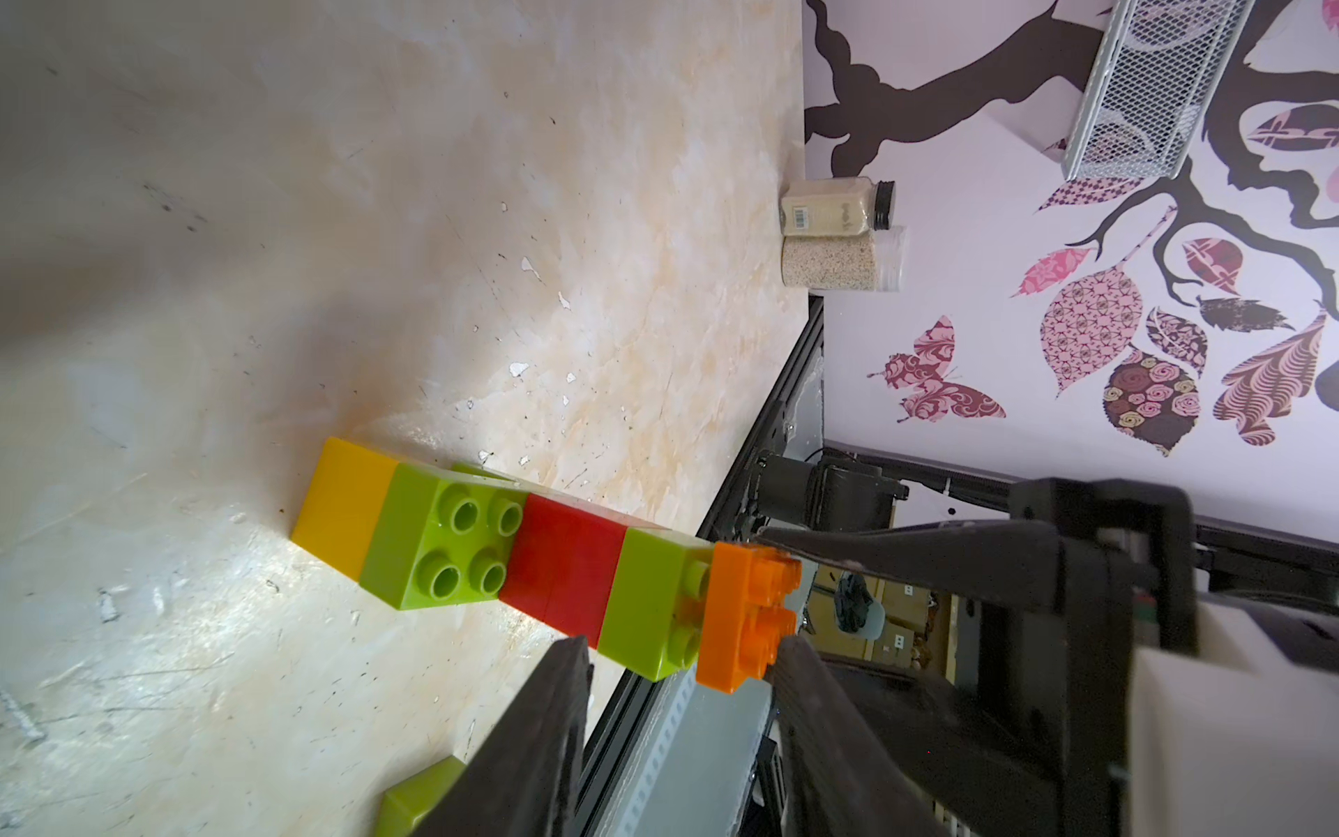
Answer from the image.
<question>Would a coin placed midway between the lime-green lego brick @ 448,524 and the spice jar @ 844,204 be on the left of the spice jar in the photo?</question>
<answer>yes</answer>
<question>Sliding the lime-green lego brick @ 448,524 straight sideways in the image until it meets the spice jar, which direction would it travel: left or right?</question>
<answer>right</answer>
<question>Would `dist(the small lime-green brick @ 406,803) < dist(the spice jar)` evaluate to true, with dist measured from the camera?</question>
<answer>yes</answer>
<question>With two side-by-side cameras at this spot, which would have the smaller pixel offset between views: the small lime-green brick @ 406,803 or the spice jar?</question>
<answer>the spice jar</answer>
